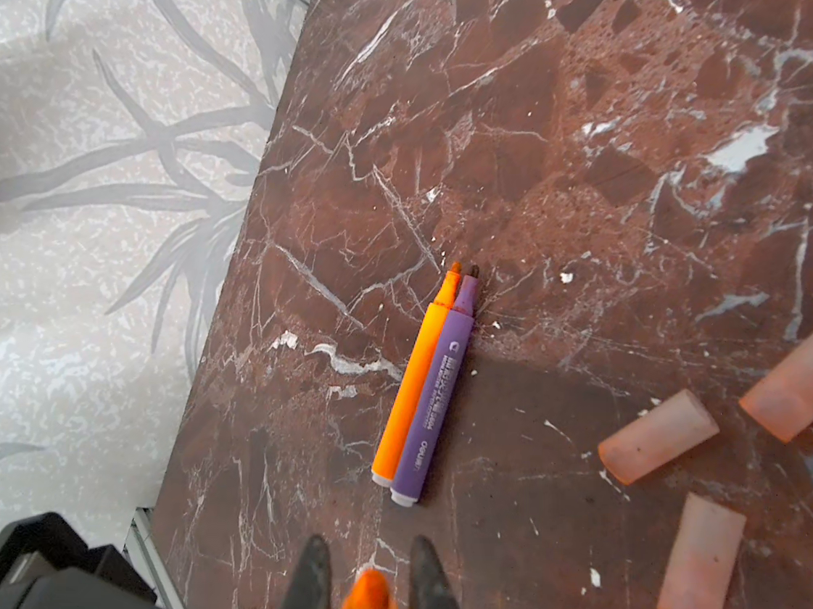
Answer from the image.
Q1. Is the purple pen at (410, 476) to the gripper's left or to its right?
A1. right

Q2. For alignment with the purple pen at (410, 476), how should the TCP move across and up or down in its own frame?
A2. right by 2.8 centimetres, down by 11.1 centimetres

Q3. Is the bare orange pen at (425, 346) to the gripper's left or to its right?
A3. right

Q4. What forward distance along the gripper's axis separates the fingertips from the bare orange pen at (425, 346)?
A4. 16.5 centimetres

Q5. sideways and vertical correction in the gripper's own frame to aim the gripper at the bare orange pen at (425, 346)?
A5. right by 3.8 centimetres, down by 6.5 centimetres

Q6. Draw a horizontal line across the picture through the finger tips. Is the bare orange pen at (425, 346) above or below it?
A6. above

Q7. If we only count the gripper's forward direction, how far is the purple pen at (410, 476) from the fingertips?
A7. 12.1 centimetres

